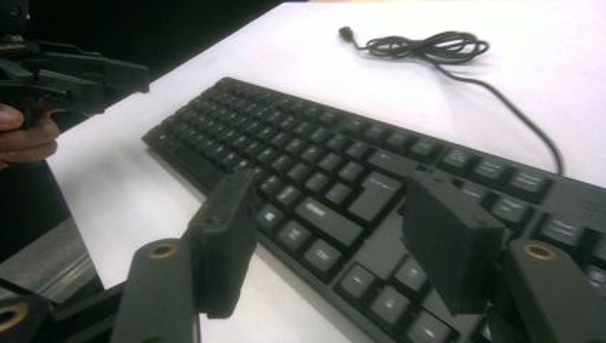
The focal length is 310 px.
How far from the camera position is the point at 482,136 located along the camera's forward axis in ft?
0.734

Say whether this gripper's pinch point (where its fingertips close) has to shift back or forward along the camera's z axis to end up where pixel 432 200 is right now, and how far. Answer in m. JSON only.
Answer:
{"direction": "back", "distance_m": 0.029}

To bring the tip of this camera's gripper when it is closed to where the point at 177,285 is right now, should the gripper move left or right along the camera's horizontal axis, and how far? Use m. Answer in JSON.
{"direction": "left", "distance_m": 0.031}

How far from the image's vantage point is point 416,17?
0.402m

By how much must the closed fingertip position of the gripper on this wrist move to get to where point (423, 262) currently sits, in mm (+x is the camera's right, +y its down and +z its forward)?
(25, 19, -25)

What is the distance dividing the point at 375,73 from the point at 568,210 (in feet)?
0.743

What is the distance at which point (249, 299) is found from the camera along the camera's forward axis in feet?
0.610

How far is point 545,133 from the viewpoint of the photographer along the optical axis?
0.208 m

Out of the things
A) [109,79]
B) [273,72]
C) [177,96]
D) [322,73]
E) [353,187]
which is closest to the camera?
[353,187]

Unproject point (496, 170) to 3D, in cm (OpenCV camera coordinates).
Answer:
(10.9, 0.0, 17.3)

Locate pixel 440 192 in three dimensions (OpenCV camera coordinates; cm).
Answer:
(3.7, 0.6, 8.3)

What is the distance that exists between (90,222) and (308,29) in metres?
0.393

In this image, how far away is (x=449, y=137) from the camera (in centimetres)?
23.2

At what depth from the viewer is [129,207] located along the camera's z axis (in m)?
0.285

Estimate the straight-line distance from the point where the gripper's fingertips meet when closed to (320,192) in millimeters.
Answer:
90

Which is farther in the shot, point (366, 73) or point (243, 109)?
point (366, 73)

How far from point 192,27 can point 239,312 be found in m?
0.590

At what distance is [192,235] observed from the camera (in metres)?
0.070

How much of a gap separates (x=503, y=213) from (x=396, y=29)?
0.314 meters

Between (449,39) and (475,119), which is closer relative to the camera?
(475,119)

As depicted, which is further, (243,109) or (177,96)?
(177,96)

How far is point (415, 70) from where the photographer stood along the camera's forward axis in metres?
0.311

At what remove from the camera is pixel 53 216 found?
3.773 feet

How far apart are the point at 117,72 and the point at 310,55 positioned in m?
0.230

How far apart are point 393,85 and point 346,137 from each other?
0.361ft

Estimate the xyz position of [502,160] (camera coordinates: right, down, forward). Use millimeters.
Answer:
(115, -6, 178)

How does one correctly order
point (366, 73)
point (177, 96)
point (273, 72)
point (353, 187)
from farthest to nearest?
point (177, 96)
point (273, 72)
point (366, 73)
point (353, 187)
